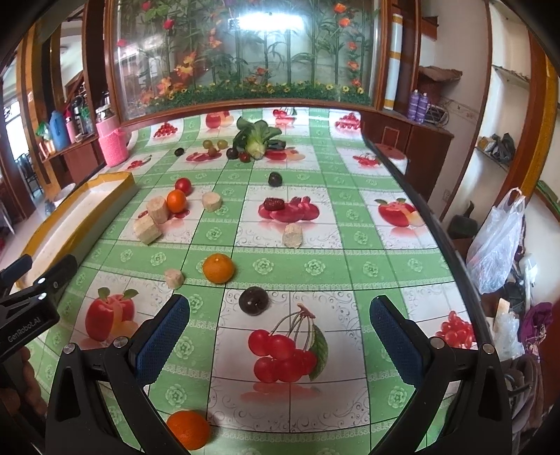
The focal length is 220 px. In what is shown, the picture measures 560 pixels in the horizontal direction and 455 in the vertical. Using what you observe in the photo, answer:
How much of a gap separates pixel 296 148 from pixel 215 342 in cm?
44.7

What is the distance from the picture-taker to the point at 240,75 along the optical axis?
1.051 m

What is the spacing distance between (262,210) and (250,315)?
0.529 feet

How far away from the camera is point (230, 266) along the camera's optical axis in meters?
0.212

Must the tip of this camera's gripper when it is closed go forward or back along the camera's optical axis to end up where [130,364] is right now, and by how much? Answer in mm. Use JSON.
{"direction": "back", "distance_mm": 77}

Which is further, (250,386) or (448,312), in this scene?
(448,312)

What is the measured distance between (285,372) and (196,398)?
0.265 feet

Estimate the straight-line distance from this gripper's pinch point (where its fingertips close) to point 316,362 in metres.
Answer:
0.086

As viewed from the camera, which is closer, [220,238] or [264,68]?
[220,238]

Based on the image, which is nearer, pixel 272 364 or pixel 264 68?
pixel 272 364

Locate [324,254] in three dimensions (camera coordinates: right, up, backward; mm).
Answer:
(54, -25, -250)

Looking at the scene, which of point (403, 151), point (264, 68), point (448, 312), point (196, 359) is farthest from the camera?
point (403, 151)

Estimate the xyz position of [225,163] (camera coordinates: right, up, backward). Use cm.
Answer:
(-10.9, 14.5, -42.2)

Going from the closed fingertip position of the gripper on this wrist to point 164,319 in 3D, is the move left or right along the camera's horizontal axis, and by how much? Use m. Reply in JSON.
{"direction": "left", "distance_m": 0.050}

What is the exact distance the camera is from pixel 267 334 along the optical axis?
0.178 metres

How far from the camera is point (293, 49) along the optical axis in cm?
94.8

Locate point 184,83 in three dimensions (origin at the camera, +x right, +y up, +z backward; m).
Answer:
(-0.593, 0.948, -1.017)

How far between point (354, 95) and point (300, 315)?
1.411m

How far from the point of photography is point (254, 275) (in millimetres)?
227

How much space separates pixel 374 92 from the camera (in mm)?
1077

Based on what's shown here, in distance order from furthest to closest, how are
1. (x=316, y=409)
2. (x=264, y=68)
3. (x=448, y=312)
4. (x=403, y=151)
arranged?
(x=403, y=151)
(x=264, y=68)
(x=448, y=312)
(x=316, y=409)

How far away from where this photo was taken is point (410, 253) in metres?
0.249

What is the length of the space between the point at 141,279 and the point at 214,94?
1.310 metres

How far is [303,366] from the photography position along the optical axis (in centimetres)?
15.7

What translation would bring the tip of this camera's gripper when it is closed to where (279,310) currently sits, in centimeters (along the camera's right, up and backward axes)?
(0.0, -3.7, -6.7)

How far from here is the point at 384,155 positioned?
46.8 centimetres

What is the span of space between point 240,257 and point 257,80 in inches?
50.32
